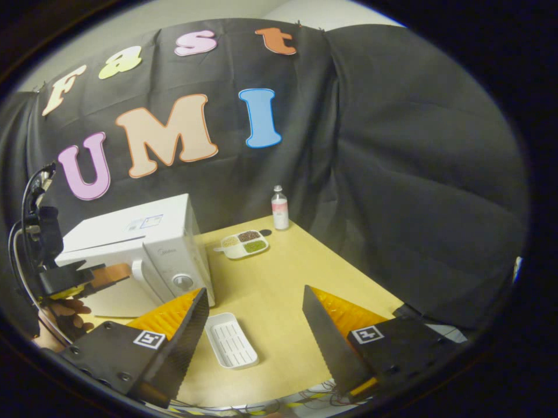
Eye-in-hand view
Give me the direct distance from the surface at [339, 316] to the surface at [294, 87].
0.915 metres
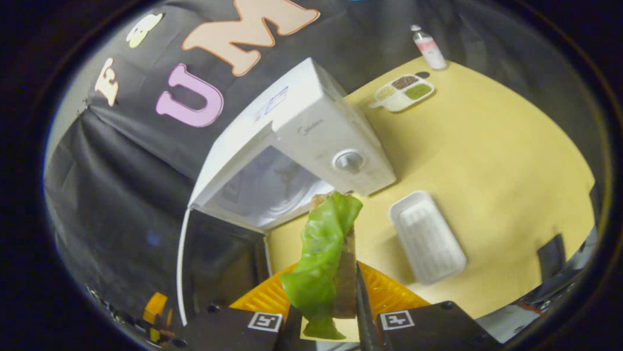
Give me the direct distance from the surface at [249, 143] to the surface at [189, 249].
0.306 metres
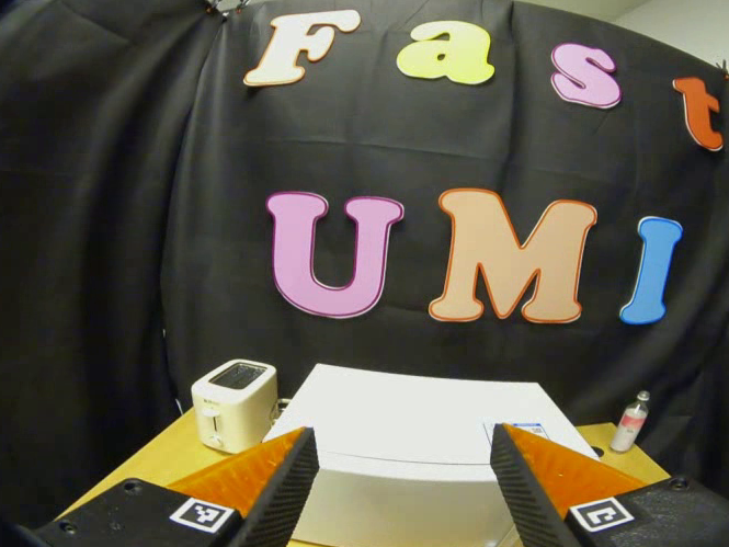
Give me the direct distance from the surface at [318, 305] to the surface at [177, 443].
0.461 metres
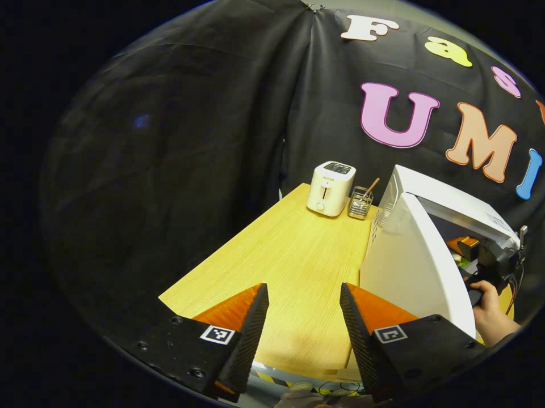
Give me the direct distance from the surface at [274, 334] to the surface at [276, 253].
0.216 metres
